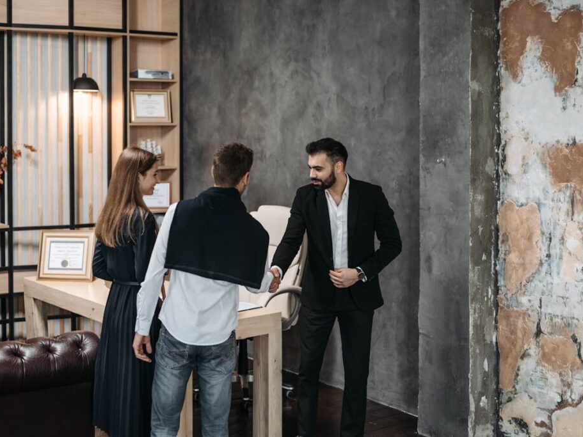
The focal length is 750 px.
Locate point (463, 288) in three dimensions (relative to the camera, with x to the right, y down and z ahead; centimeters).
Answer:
(89, 37, 390)

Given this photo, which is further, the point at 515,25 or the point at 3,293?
the point at 3,293

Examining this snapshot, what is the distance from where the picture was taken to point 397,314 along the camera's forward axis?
4.62 metres

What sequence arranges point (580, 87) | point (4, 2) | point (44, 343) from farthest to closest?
point (4, 2) > point (580, 87) > point (44, 343)

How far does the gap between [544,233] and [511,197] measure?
266 mm

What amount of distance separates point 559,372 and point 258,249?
180cm

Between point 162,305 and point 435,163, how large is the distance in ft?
5.72

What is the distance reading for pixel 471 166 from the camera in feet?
12.5

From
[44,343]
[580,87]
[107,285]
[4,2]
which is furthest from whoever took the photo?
[4,2]

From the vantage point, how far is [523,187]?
3.82 metres

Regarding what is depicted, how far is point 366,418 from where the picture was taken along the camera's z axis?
4.47m

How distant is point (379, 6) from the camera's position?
15.3 feet

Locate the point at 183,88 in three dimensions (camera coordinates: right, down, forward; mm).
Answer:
(-955, -1153, 6623)

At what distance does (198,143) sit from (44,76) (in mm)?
1372

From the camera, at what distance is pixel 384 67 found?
462cm

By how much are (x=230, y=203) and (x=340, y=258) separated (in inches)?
42.5

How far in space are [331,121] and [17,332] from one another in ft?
10.1

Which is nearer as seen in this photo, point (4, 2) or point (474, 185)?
point (474, 185)

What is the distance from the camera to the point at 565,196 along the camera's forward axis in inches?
144

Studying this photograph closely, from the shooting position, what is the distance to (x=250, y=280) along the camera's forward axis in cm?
284

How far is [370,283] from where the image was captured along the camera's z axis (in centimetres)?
373

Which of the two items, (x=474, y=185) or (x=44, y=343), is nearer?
(x=44, y=343)

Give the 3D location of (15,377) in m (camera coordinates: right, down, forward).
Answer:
(-1.01, 0.59, 2.74)
